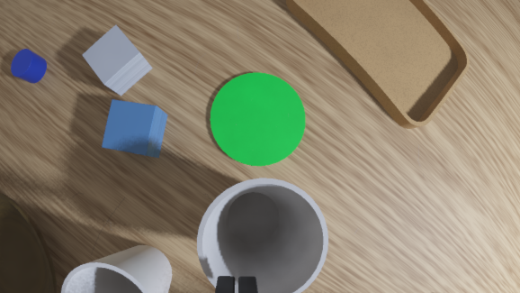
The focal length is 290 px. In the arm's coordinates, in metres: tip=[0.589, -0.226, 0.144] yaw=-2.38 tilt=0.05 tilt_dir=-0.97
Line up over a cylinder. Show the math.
Cylinder: pixel (28, 66)
Spot straight below the gripper: (236, 239)
Gap right in the image ≈ -0.214 m
Gap up in the image ≈ 0.165 m
Image right, in the arm's axes = (cos(yaw), sin(yaw)) = (cos(-2.38), sin(-2.38)) = (-0.724, -0.690)
Image up, in the arm's axes = (-sin(yaw), cos(yaw)) = (0.690, -0.724)
Move = gap right × image right + gap up × image up = -0.214 × (-0.724, -0.690) + 0.165 × (0.690, -0.724) = (0.269, 0.028) m
Target = tip + move = (0.589, -0.226) + (0.269, 0.028) = (0.858, -0.198) m
Distance to move = √(0.269² + 0.028²) = 0.270 m
Lined up already (within 0.02 m)? 0.270 ≥ 0.02, so no
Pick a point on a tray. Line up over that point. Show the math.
Tray: pixel (382, 36)
Spot straight below the gripper: (236, 239)
Gap right in the image ≈ 0.150 m
Gap up in the image ≈ 0.205 m
Image right, in the arm's axes = (cos(yaw), sin(yaw)) = (cos(-2.38), sin(-2.38)) = (-0.724, -0.690)
Image up, in the arm's axes = (-sin(yaw), cos(yaw)) = (0.690, -0.724)
Move = gap right × image right + gap up × image up = 0.150 × (-0.724, -0.690) + 0.205 × (0.690, -0.724) = (0.033, -0.252) m
Target = tip + move = (0.589, -0.226) + (0.033, -0.252) = (0.622, -0.478) m
Distance to move = √(0.033² + (-0.252)²) = 0.254 m
Lined up already (within 0.02 m)? 0.254 ≥ 0.02, so no
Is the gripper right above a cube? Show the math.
Cube: pixel (135, 128)
Spot straight below the gripper: (236, 239)
Gap right in the image ≈ -0.081 m
Gap up in the image ≈ 0.092 m
Image right, in the arm's axes = (cos(yaw), sin(yaw)) = (cos(-2.38), sin(-2.38)) = (-0.724, -0.690)
Image up, in the arm's axes = (-sin(yaw), cos(yaw)) = (0.690, -0.724)
Move = gap right × image right + gap up × image up = -0.081 × (-0.724, -0.690) + 0.092 × (0.690, -0.724) = (0.122, -0.011) m
Target = tip + move = (0.589, -0.226) + (0.122, -0.011) = (0.711, -0.237) m
Distance to move = √(0.122² + (-0.011)²) = 0.122 m
Lined up (within 0.02 m)? 0.122 ≥ 0.02, so no
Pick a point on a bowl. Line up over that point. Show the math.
Bowl: pixel (4, 265)
Spot straight below the gripper: (236, 239)
Gap right in the image ≈ -0.275 m
Gap up in the image ≈ -0.053 m
Image right, in the arm's axes = (cos(yaw), sin(yaw)) = (cos(-2.38), sin(-2.38)) = (-0.724, -0.690)
Image up, in the arm's axes = (-sin(yaw), cos(yaw)) = (0.690, -0.724)
Move = gap right × image right + gap up × image up = -0.275 × (-0.724, -0.690) + (-0.053) × (0.690, -0.724) = (0.163, 0.228) m
Target = tip + move = (0.589, -0.226) + (0.163, 0.228) = (0.752, 0.002) m
Distance to move = √(0.163² + 0.228²) = 0.280 m
Lined up already (within 0.02 m)? 0.280 ≥ 0.02, so no
